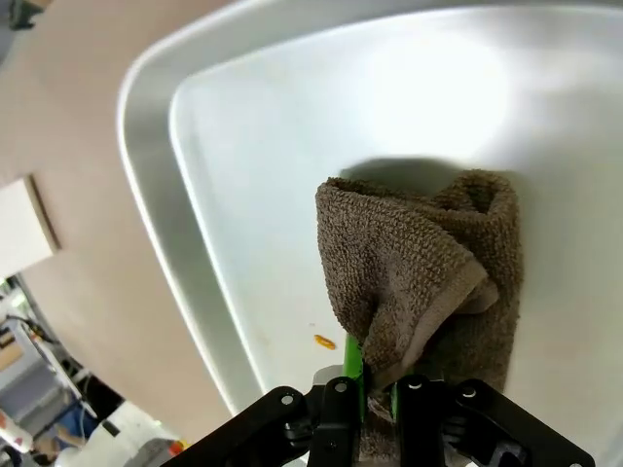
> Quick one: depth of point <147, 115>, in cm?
About 16 centimetres
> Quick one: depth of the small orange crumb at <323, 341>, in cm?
About 19 centimetres
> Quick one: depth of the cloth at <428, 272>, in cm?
About 10 centimetres
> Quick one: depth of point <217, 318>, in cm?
About 22 centimetres
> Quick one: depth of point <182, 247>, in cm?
About 19 centimetres
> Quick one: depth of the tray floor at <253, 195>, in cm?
About 17 centimetres
